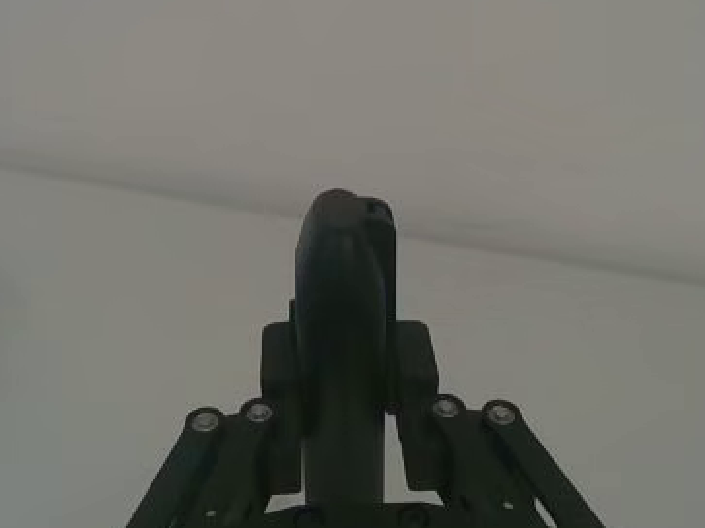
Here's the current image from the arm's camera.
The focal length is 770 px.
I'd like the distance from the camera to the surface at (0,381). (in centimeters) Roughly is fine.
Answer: The surface at (0,381) is at a depth of 38 centimeters.
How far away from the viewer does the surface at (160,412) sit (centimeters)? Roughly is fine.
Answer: Measured from the camera, the surface at (160,412) is 36 centimeters away.
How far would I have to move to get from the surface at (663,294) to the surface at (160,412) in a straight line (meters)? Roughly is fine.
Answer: A straight line from the surface at (663,294) to the surface at (160,412) would be 0.32 meters long.
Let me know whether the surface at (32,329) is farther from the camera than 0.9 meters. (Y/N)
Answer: N
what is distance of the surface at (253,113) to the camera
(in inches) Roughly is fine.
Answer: The camera sees the surface at (253,113) at a depth of 21 inches.
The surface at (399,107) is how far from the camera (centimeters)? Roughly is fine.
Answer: In this image, the depth of the surface at (399,107) is roughly 51 centimeters.
